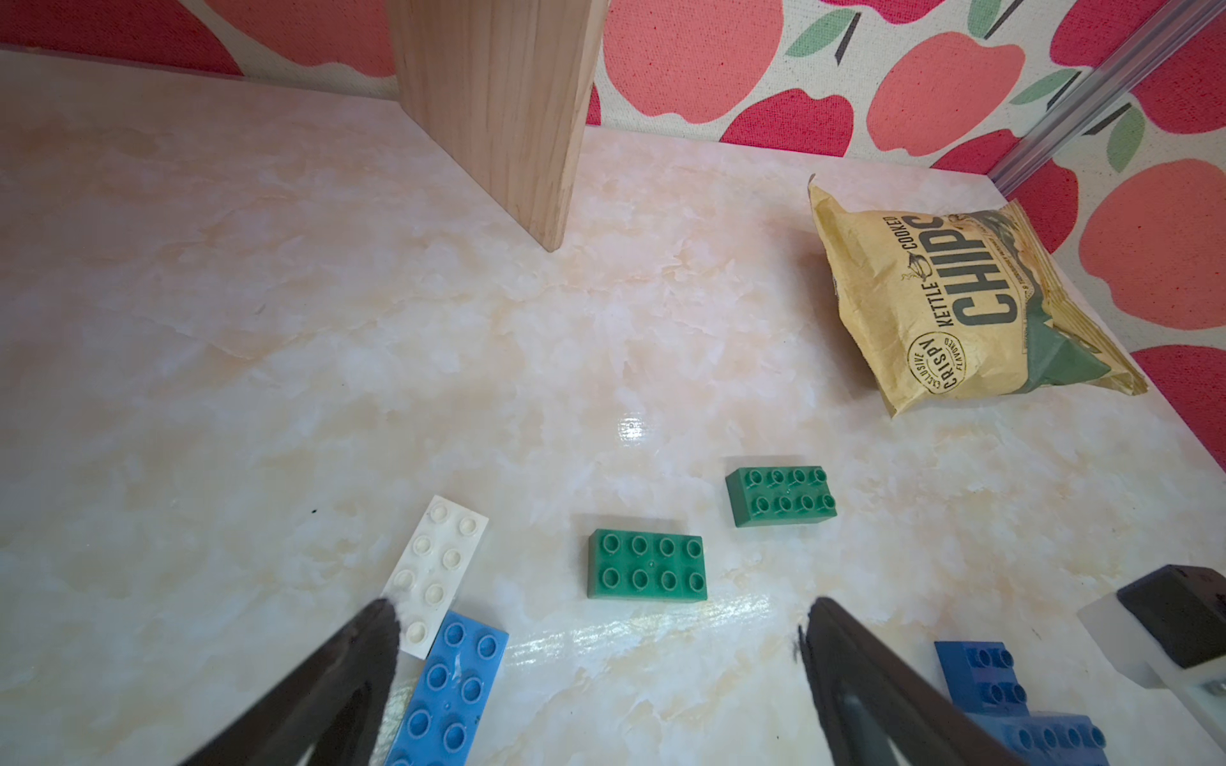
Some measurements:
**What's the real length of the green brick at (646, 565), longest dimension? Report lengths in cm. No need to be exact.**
roughly 7 centimetres

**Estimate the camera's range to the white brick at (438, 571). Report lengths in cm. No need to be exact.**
roughly 21 centimetres

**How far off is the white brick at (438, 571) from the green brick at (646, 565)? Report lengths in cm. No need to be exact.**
roughly 11 centimetres

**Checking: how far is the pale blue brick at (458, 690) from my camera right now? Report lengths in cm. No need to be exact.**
roughly 19 centimetres

